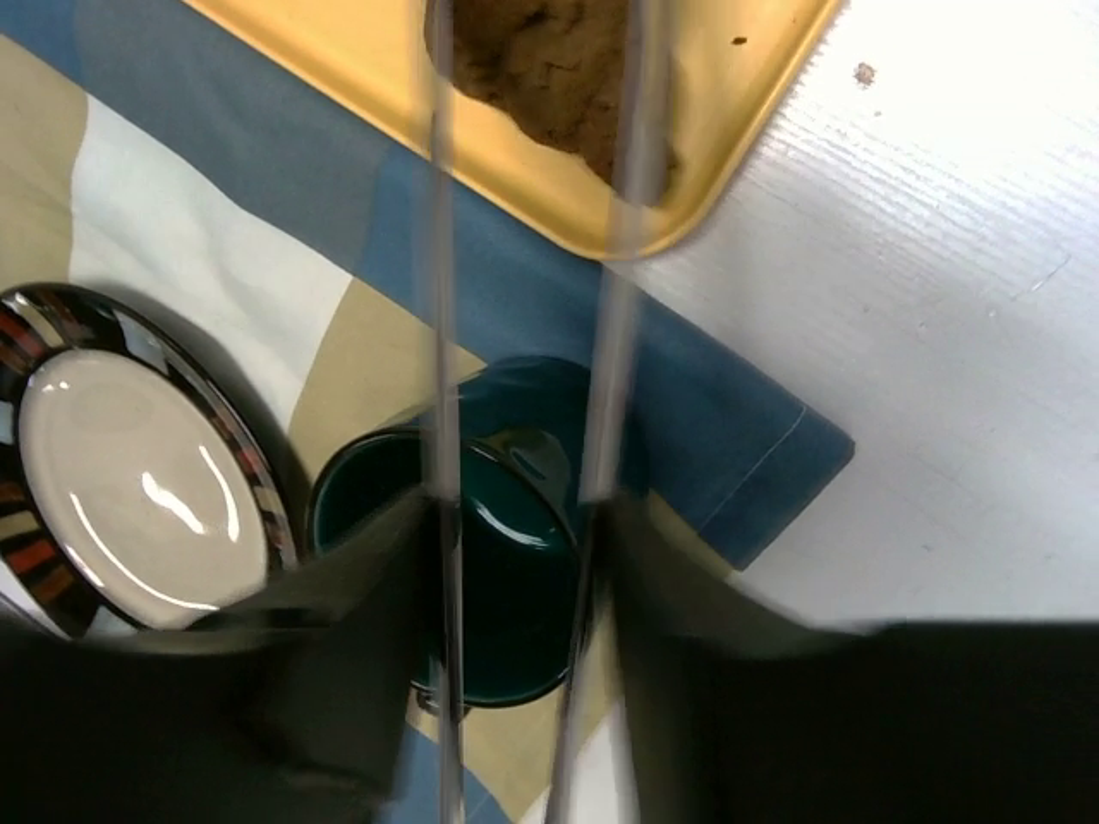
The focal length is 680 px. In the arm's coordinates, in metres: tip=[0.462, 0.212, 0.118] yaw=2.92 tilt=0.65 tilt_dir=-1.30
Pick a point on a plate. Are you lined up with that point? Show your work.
Plate: pixel (143, 514)
Spot straight below the gripper: (624, 389)
Offset right in the image ≈ -0.251 m
Offset up in the image ≈ -0.092 m
Image right, in the arm's axes = (cos(yaw), sin(yaw)) = (cos(2.92), sin(2.92)) = (-0.976, 0.220)
Image up, in the arm's axes = (-sin(yaw), cos(yaw)) = (-0.220, -0.976)
Move = offset right · image right + offset up · image up = -0.251 · (-0.976, 0.220) + (-0.092) · (-0.220, -0.976) = (0.265, 0.035) m
Target = tip + move = (0.462, 0.212) + (0.265, 0.035) = (0.727, 0.247) m
Distance to move = √(0.265² + 0.035²) = 0.267 m
Lined up (within 0.02 m)? 0.267 ≥ 0.02, so no
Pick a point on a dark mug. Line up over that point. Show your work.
Dark mug: pixel (524, 407)
Spot straight below the gripper: (624, 389)
Offset right in the image ≈ -0.021 m
Offset up in the image ≈ 0.002 m
Image right, in the arm's axes = (cos(yaw), sin(yaw)) = (cos(2.92), sin(2.92)) = (-0.976, 0.220)
Image up, in the arm's axes = (-sin(yaw), cos(yaw)) = (-0.220, -0.976)
Move = offset right · image right + offset up · image up = -0.021 · (-0.976, 0.220) + 0.002 · (-0.220, -0.976) = (0.020, -0.007) m
Target = tip + move = (0.462, 0.212) + (0.020, -0.007) = (0.482, 0.205) m
Distance to move = √(0.020² + (-0.007)²) = 0.021 m
Lined up before moving (within 0.02 m)? 0.021 ≥ 0.02, so no
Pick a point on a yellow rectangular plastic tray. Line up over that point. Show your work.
Yellow rectangular plastic tray: pixel (356, 50)
Spot straight below the gripper: (624, 389)
Offset right in the image ≈ -0.098 m
Offset up in the image ≈ 0.110 m
Image right, in the arm's axes = (cos(yaw), sin(yaw)) = (cos(2.92), sin(2.92)) = (-0.976, 0.220)
Image up, in the arm's axes = (-sin(yaw), cos(yaw)) = (-0.220, -0.976)
Move = offset right · image right + offset up · image up = -0.098 · (-0.976, 0.220) + 0.110 · (-0.220, -0.976) = (0.071, -0.129) m
Target = tip + move = (0.462, 0.212) + (0.071, -0.129) = (0.533, 0.083) m
Distance to move = √(0.071² + (-0.129)²) = 0.147 m
Lined up before moving (within 0.02 m)? 0.147 ≥ 0.02, so no
